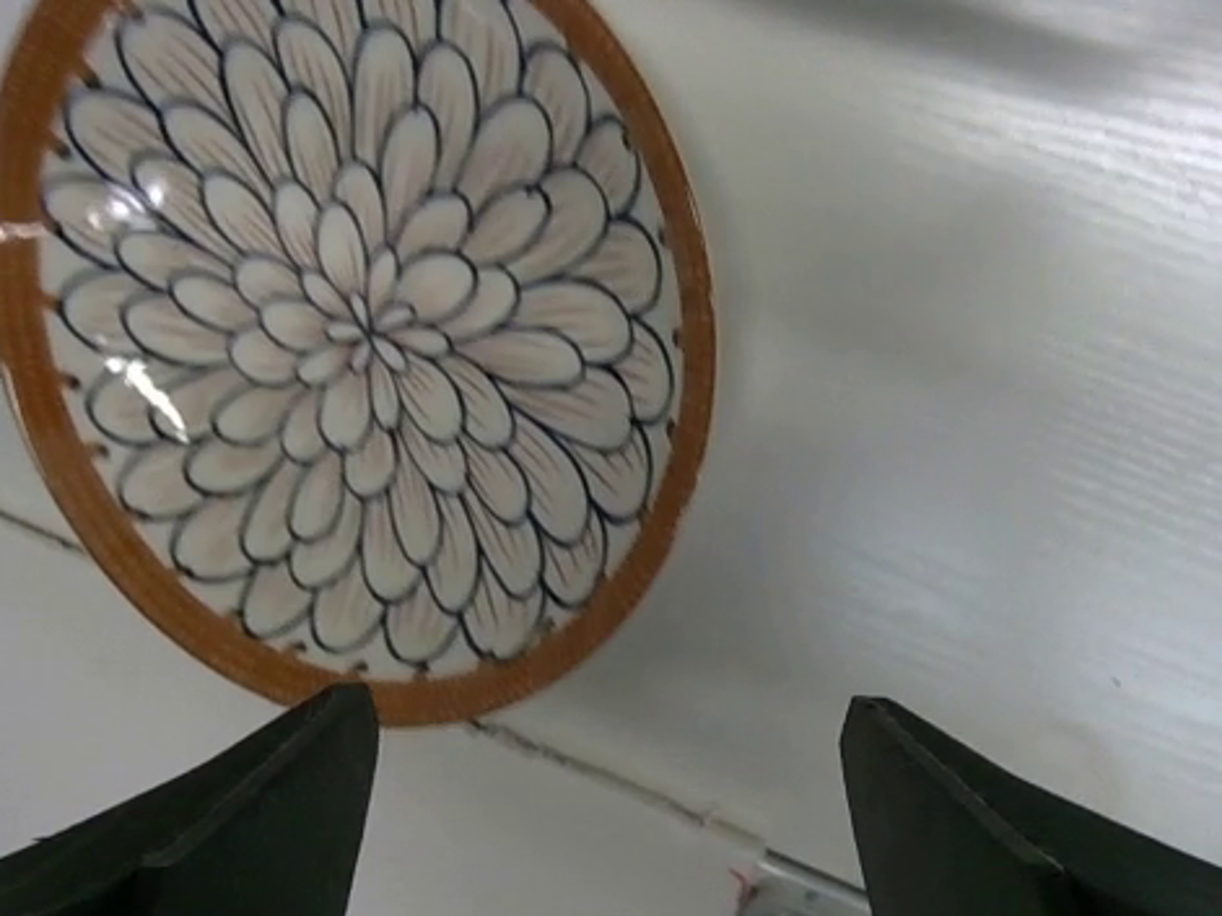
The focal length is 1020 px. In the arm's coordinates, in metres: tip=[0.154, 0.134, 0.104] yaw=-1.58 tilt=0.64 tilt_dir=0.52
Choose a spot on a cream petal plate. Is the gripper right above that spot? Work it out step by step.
Cream petal plate: pixel (351, 281)
Spot straight below the gripper: (775, 510)
Error right in the image ≈ -0.118 m
Error up in the image ≈ 0.055 m
Image right, in the arm's axes = (cos(yaw), sin(yaw)) = (cos(-1.58), sin(-1.58)) = (-0.009, -1.000)
Image up, in the arm's axes = (-sin(yaw), cos(yaw)) = (1.000, -0.009)
Move = error right * image right + error up * image up = -0.118 * (-0.009, -1.000) + 0.055 * (1.000, -0.009) = (0.056, 0.118) m
Goal = tip + move = (0.154, 0.134) + (0.056, 0.118) = (0.210, 0.252) m
Length of the move = sqrt(0.056^2 + 0.118^2) = 0.131 m
Lined up (within 0.02 m)? 0.131 >= 0.02, so no
